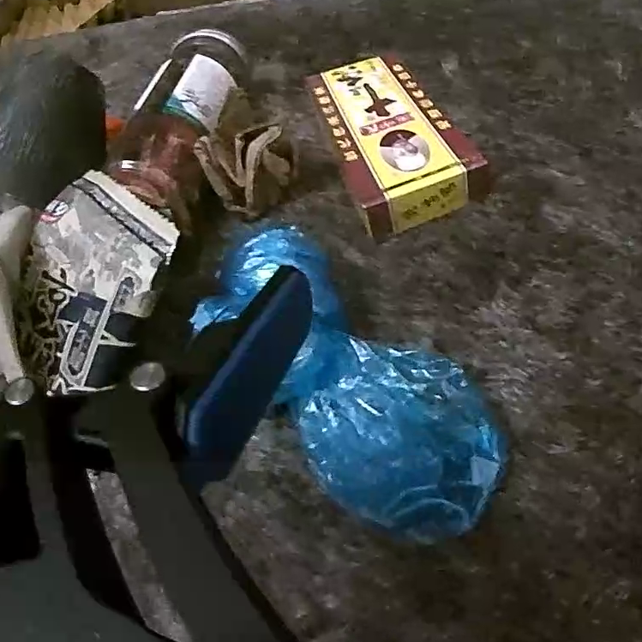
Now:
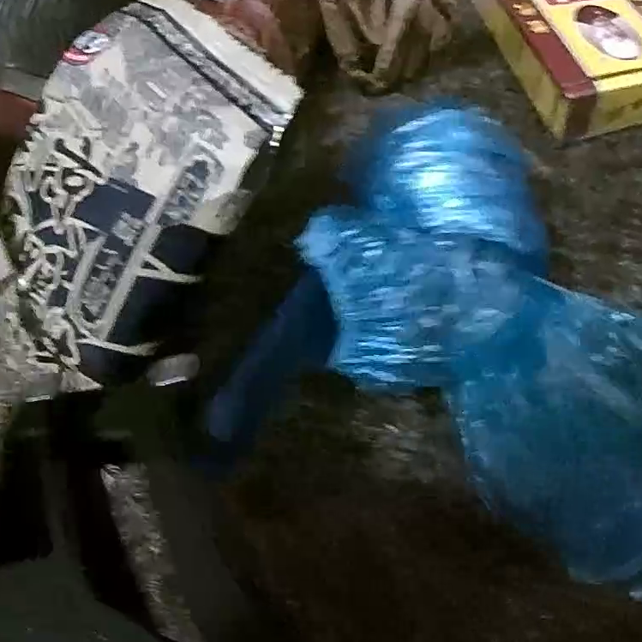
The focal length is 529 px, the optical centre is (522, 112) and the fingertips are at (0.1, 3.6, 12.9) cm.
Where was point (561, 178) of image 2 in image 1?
[370, 266]
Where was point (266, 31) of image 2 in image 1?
[166, 188]
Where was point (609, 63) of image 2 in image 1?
[399, 175]
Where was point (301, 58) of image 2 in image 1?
[195, 202]
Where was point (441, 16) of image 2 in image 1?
[283, 159]
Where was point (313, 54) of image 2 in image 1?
[203, 198]
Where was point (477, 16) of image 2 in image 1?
[325, 150]
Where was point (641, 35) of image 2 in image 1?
[430, 148]
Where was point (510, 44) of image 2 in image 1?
[342, 169]
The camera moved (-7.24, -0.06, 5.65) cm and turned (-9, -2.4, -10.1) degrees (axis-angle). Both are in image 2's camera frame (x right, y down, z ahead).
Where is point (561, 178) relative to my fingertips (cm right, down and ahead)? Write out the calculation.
In image 1: (370, 266)
Lens distortion: large, but it has little effect on this depth
Corrected for the turn = (370, 266) rotated by (9, 2.4, 10.1) degrees = (381, 153)
Parallax in x = 381 - 561 = -180 px
Pixels from centre = 381 - 522 = -141 px
Depth = (focal length × move right - pixels from centre × move ahead) / parallax = (529 × (-7.24) - (-141) × 5.65) / (-180) = (-3829.96 - (-796.65)) / (-180) = -3033.31 / (-180) = 16.9 cm
Right of the camera = (x - centre x) × depth / focal length = (561 - 522) × 16.9 / 529 = 1.2 cm
Down from the camera = (y - centre y) × depth / focal length = (178 - 112) × 16.9 / 529 = 2.1 cm
Offset = (right, down, depth) - fingertips = (1.2, 2.1, 16.9) - (0.1, 3.6, 12.9) = (1.1, -1.5, 4.0) cm
Is that point where the fingertips would close? no
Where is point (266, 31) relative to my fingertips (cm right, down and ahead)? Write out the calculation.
In image 1: (166, 188)
Lens distortion: too large to triangulate
Estimated depth ≈ 14.3 cm
Right of the camera ≈ -7.6 cm
Down from the camera ≈ -2.4 cm
Offset = (right, down, depth) - fingertips = (-7.6, -2.4, 14.3) - (0.1, 3.6, 12.9) = (-7.7, -6.0, 1.4) cm
Is that point where the fingertips would close? no
